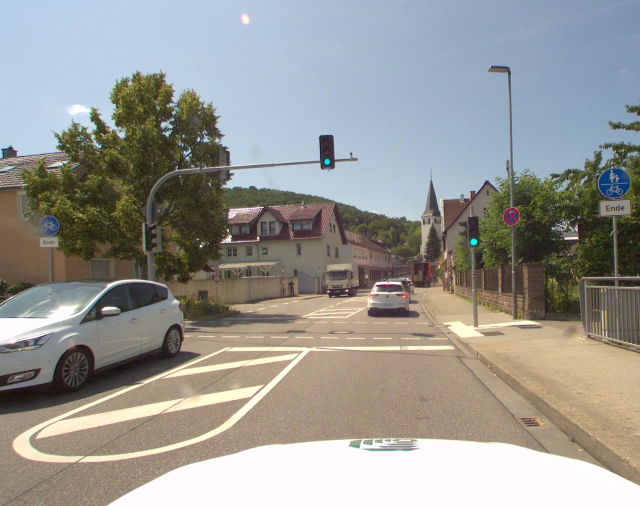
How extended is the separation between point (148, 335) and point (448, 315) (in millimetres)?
10890

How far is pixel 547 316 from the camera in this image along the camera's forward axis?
12.1 meters

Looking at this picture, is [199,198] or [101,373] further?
[199,198]

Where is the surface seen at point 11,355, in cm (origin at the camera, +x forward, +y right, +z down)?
(623, -408, 139)

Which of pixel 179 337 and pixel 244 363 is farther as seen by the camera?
pixel 179 337

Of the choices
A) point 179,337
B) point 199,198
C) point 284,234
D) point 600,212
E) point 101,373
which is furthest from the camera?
point 284,234

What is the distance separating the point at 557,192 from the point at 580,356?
7428mm

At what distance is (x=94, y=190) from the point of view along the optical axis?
18.1 m

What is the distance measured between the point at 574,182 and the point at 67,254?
21.3 m

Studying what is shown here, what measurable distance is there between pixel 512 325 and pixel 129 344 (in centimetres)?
947

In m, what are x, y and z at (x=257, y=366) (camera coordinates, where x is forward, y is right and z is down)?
(7.67, -1.07, 2.02)

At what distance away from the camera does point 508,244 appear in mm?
16702

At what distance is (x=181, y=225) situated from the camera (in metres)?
20.2

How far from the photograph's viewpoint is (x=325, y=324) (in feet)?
46.5

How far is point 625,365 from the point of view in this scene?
5.64 meters

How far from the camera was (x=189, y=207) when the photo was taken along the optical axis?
18535 millimetres

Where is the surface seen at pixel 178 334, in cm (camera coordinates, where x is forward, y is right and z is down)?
(925, -289, 171)

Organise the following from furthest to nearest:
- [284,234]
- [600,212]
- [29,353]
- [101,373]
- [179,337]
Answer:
1. [284,234]
2. [179,337]
3. [600,212]
4. [101,373]
5. [29,353]

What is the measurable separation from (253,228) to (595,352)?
5194cm

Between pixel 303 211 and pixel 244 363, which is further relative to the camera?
pixel 303 211

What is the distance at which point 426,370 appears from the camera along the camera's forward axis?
6.66 m

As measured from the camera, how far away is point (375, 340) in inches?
408

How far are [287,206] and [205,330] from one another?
46003 millimetres
